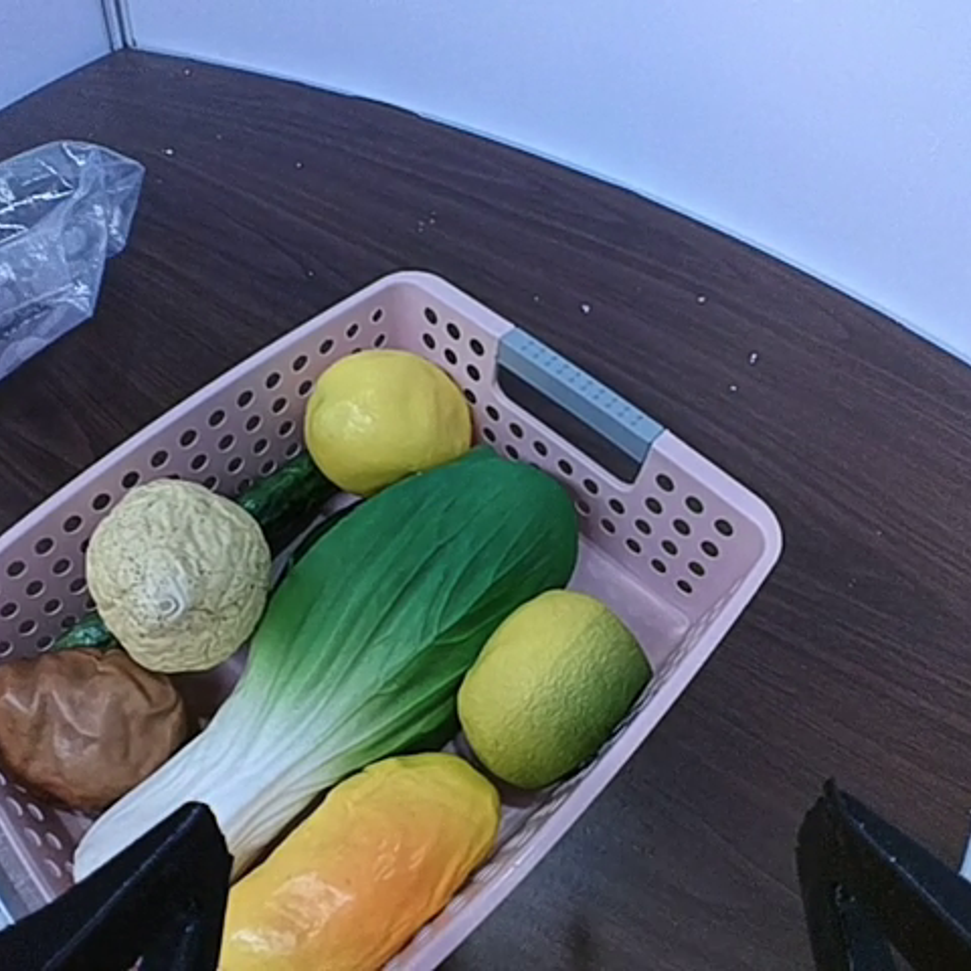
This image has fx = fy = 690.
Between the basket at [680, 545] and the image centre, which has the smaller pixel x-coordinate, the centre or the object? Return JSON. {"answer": "the centre"}
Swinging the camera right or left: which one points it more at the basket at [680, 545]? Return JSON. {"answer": "right"}
